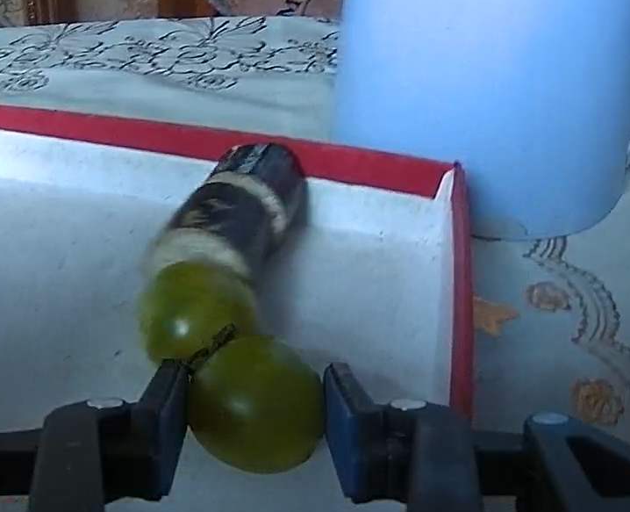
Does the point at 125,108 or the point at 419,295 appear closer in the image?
the point at 419,295

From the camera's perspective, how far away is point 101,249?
232mm

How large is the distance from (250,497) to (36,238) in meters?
0.14

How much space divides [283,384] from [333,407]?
1.4 cm

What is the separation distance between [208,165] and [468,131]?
0.10 metres

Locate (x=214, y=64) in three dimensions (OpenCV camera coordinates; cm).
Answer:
(-6.5, -12.5, 41.3)

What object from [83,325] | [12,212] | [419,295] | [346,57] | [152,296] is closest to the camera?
[152,296]

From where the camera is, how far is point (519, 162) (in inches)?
9.98

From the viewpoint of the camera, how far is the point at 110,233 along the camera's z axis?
24.0 centimetres

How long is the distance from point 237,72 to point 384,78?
0.16m

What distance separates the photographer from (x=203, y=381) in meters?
0.14

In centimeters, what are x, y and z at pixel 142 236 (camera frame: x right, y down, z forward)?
(-6.4, -0.7, 23.9)

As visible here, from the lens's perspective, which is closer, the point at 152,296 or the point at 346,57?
the point at 152,296

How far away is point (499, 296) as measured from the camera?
0.755 feet

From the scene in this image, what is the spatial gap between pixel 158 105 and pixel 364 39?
0.14 m

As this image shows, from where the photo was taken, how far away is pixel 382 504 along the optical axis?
0.16 m

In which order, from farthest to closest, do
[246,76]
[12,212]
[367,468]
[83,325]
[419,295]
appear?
[246,76] > [12,212] > [419,295] > [83,325] > [367,468]

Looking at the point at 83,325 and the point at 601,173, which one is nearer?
the point at 83,325

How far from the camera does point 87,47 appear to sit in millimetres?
437

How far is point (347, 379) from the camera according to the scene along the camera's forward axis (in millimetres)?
125

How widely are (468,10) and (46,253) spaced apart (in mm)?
185

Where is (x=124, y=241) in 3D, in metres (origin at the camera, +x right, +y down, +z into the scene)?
(-0.071, -0.005, 0.236)

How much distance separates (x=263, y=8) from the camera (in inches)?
36.28
